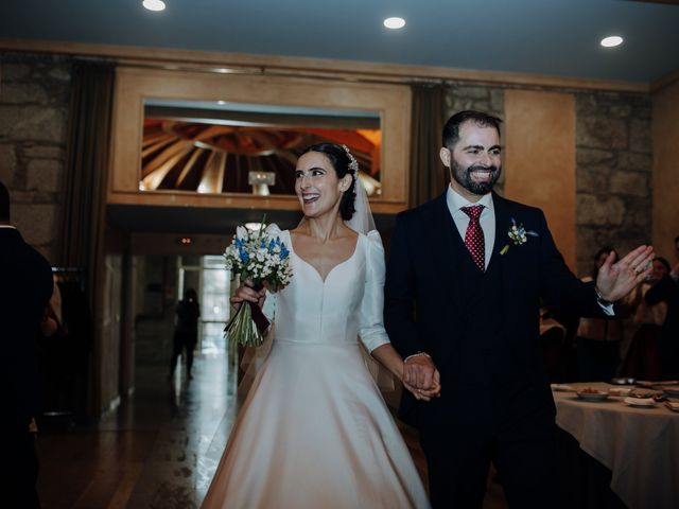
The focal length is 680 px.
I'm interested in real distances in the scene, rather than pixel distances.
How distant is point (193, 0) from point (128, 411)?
14.8ft

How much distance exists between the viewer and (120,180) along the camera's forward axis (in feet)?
22.9

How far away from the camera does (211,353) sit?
634 inches

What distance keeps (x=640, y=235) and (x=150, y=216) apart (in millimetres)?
5621

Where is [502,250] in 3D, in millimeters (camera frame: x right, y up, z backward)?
(552, 13, -2312)

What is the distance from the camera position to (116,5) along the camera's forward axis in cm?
598

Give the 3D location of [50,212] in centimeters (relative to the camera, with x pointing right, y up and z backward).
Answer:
(-292, 42, -689)

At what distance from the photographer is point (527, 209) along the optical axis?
2420mm

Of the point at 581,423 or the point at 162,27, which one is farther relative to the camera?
the point at 162,27

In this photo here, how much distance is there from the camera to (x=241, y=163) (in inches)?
292

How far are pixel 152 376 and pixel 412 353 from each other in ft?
34.1

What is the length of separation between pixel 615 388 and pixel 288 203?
4.21 m

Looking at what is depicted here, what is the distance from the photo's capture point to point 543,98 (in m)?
7.79

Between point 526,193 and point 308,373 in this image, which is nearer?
point 308,373

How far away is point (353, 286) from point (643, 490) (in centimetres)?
176

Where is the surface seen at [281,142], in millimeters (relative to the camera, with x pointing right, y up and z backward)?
(-628, 1216, -7406)

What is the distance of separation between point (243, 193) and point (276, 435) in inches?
204

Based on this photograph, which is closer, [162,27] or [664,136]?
[162,27]

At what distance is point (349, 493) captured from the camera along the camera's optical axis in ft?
7.19

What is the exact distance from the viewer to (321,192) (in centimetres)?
271

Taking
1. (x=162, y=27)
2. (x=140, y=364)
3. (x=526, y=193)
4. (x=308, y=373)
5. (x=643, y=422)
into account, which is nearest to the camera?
(x=308, y=373)

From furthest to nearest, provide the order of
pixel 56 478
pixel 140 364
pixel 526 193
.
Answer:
pixel 140 364
pixel 526 193
pixel 56 478

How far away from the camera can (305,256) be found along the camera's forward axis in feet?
8.87
